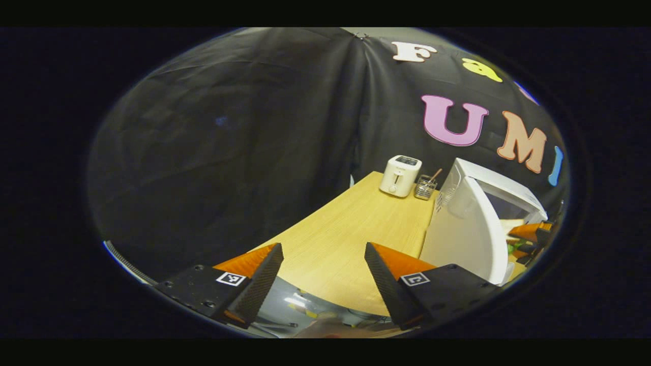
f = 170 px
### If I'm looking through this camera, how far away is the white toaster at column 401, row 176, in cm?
Its depth is about 54.2 cm.

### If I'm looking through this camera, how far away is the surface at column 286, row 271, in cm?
Its depth is about 29.1 cm.

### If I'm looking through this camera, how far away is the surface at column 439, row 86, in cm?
Its depth is about 44.2 cm.

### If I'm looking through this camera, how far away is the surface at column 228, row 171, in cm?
Its depth is about 40.3 cm.

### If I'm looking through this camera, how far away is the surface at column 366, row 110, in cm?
Its depth is about 69.0 cm.

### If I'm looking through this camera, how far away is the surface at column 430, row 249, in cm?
Its depth is about 28.5 cm.

